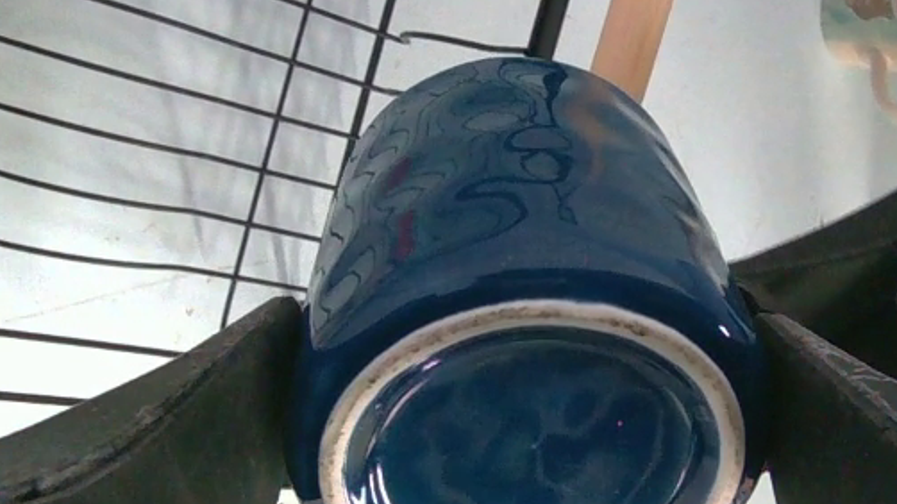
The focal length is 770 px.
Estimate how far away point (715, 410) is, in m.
0.12
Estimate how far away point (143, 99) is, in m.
0.35
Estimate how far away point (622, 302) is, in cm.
11.0
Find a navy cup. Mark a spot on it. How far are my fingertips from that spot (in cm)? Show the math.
Where the fingertips would meet: at (537, 329), depth ~ 14.9 cm
Navy cup: at (526, 344), depth ~ 11.3 cm
Forward = object depth - fingertip depth = 11.3 - 14.9 = -3.6 cm
Right of the fingertips ~ -0.1 cm
Down from the fingertips ~ -0.2 cm
Total distance = sqrt(forward**2 + right**2 + down**2) = sqrt((-3.6)**2 + (-0.1)**2 + (-0.2)**2) = 3.6 cm
